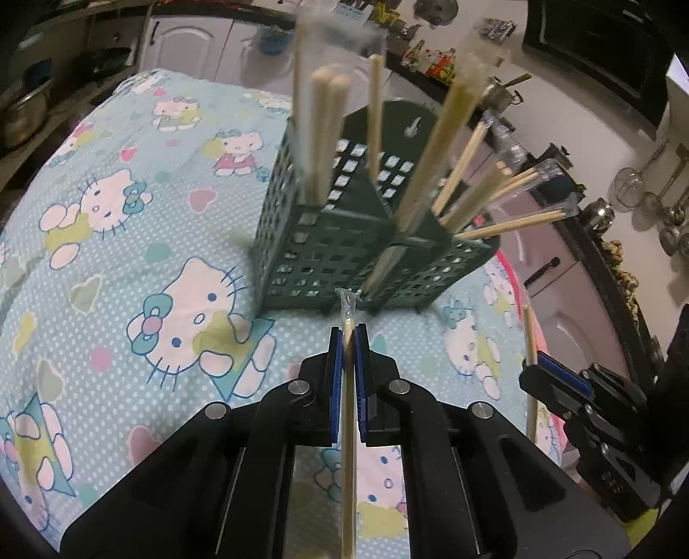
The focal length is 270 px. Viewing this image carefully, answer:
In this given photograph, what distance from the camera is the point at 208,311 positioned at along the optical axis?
0.569 feet

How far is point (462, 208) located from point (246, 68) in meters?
1.303

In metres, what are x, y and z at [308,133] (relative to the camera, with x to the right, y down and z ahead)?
(-0.012, -0.047, 0.080)

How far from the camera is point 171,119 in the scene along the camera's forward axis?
0.906 ft

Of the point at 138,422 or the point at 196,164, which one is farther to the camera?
the point at 196,164

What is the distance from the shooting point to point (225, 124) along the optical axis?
1.046 feet

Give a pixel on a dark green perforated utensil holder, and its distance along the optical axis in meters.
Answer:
(344,240), 0.149 meters

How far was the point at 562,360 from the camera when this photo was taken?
41.0cm

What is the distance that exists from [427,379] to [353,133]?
21.5 cm

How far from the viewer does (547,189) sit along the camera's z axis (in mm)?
461

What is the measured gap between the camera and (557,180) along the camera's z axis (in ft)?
1.752

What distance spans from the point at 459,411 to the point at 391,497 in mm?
145

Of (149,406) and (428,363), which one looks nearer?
(149,406)

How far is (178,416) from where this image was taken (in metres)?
0.122

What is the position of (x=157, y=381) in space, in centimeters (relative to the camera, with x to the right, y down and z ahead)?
(-11.9, 6.9, 12.8)

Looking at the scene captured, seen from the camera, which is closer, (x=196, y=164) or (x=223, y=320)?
(x=223, y=320)

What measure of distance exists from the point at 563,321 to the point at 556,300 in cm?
5.1

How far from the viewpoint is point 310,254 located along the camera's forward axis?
0.507 ft
